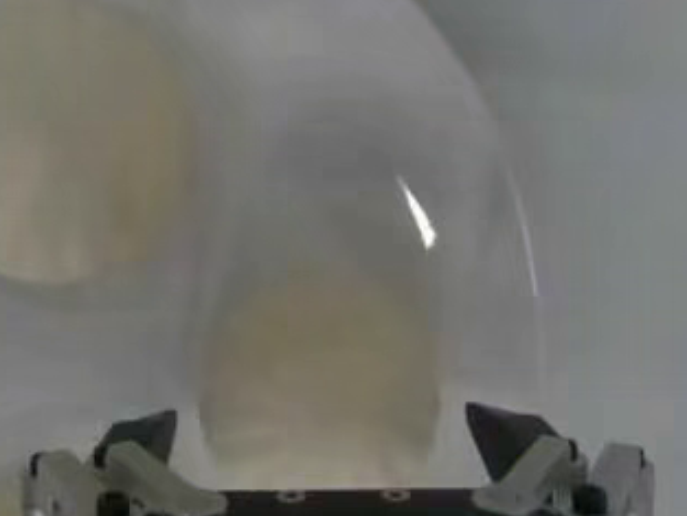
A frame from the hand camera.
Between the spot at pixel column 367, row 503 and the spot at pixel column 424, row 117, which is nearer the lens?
The spot at pixel column 367, row 503
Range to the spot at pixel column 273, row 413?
About 0.243 metres
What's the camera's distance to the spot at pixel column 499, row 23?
About 0.265 metres
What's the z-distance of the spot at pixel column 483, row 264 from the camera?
About 0.260 metres
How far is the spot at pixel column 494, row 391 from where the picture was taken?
About 0.266 metres
